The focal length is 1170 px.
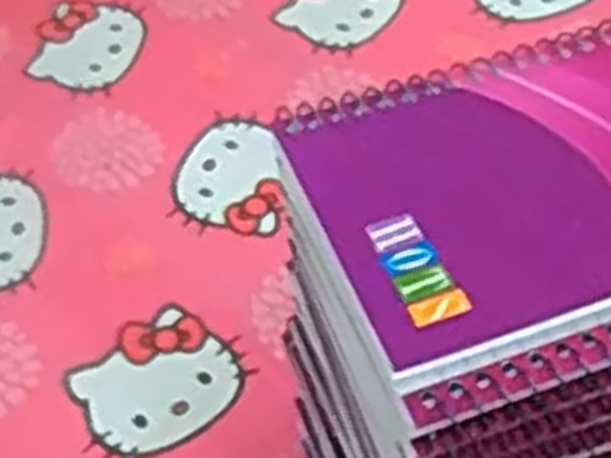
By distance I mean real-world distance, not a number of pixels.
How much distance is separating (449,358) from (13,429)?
0.37m

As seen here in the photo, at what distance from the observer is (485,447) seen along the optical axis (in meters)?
0.27

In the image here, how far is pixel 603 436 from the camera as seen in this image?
0.931 feet

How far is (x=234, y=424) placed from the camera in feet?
1.85

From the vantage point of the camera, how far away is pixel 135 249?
0.64 metres

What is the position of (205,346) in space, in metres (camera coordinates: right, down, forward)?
(-0.051, 0.060, 0.596)

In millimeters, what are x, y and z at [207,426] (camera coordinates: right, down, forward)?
(-48, 96, 567)

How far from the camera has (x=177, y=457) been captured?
0.56 m

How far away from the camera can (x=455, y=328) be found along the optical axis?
0.26m

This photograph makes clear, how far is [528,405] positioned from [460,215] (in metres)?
0.05

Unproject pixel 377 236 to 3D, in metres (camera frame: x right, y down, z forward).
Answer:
(0.017, 0.002, 0.273)

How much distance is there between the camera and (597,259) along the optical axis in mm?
268

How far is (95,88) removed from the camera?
723 millimetres

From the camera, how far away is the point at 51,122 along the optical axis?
2.306 feet
